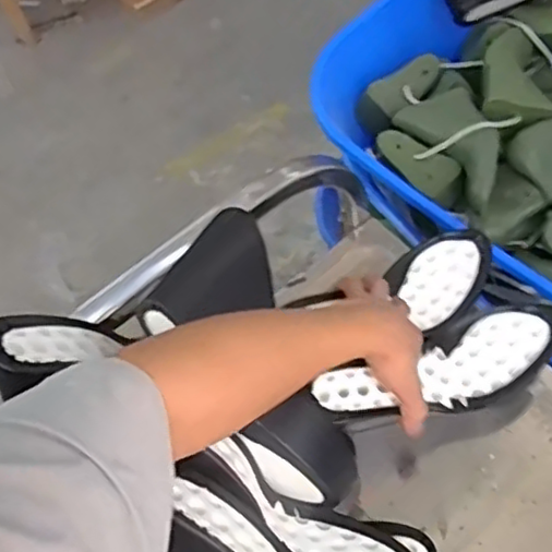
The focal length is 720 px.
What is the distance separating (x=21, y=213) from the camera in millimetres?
1876

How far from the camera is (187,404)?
0.415 metres

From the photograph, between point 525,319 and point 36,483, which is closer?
point 36,483

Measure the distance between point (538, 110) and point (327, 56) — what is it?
0.275 metres

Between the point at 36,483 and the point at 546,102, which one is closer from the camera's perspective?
the point at 36,483

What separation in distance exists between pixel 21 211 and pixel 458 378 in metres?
1.463

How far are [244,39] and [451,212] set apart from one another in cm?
127.1

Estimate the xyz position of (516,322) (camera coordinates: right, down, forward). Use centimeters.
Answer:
(23.7, 4.6, 68.6)

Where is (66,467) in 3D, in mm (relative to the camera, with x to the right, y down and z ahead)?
(-91, 84, 317)

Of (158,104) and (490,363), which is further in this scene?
(158,104)

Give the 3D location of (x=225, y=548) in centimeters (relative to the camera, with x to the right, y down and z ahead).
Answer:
(-3.3, 17.8, 45.9)

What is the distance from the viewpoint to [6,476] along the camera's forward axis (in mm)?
291

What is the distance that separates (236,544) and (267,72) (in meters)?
1.590

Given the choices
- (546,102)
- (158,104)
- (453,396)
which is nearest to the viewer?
(453,396)

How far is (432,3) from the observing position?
1.024m

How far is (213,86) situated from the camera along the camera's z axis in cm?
193.7

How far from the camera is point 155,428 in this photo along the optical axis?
1.225ft

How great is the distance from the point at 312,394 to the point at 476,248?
0.839ft

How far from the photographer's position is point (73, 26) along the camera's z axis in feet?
7.208

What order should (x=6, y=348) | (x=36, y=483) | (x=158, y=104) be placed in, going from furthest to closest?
1. (x=158, y=104)
2. (x=6, y=348)
3. (x=36, y=483)

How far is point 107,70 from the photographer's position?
7.095 feet

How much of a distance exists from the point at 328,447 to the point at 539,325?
24.6cm

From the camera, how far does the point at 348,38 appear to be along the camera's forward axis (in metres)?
0.974
